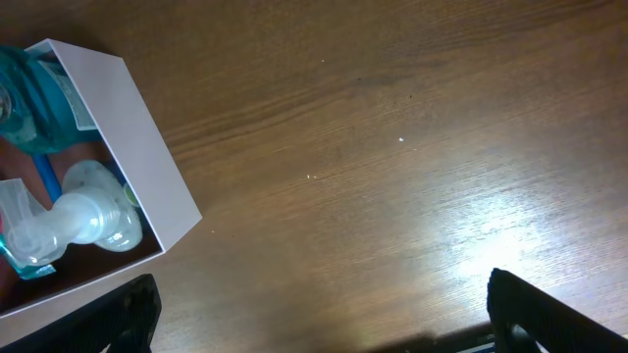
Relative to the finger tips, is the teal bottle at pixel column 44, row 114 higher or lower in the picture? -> The teal bottle at pixel column 44, row 114 is higher in the picture.
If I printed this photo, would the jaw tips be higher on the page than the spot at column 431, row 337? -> Yes.
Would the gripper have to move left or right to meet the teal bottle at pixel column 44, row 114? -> Going by the photo, left.
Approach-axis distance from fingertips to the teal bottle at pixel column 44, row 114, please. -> The teal bottle at pixel column 44, row 114: 15 cm.
